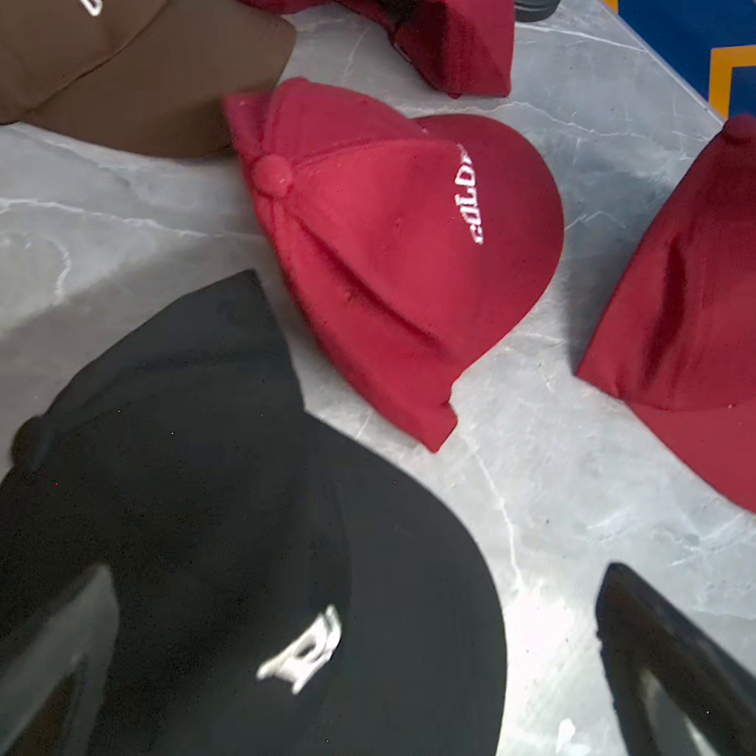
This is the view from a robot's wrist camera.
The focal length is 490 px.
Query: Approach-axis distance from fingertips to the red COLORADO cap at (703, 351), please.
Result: Roughly 7.2 inches.
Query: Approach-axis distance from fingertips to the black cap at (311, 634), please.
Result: Roughly 1.7 inches.
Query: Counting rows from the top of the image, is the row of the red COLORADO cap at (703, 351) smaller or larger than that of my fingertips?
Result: Smaller.
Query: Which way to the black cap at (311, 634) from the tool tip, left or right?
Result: Left.
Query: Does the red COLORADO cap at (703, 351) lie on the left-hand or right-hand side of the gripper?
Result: Right.
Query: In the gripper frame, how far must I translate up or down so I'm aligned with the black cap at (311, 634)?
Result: 3.3 inches down.
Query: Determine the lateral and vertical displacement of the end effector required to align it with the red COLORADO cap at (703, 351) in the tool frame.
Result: 7.8 inches right / 2.4 inches down.
